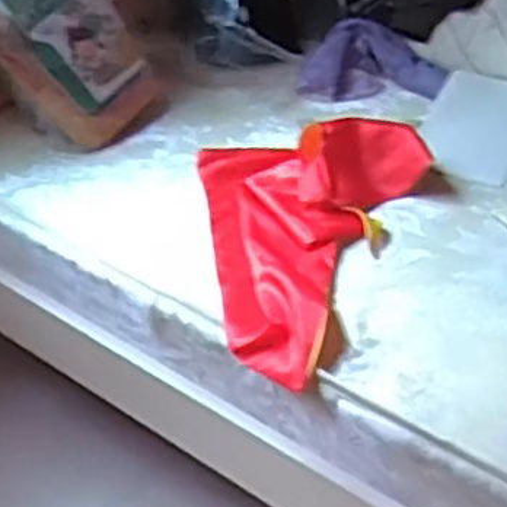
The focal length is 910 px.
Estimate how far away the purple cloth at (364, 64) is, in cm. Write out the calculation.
Endpoints: (298, 70), (447, 71)
Actual size ≈ 29.7 cm
Size in pixels = sqrt((447 - 298)^2 + (71 - 70)^2) = 149 px
Depth = focal length * actual size / size in pixels = 910 * 29.7 / 149 = 181.4 cm
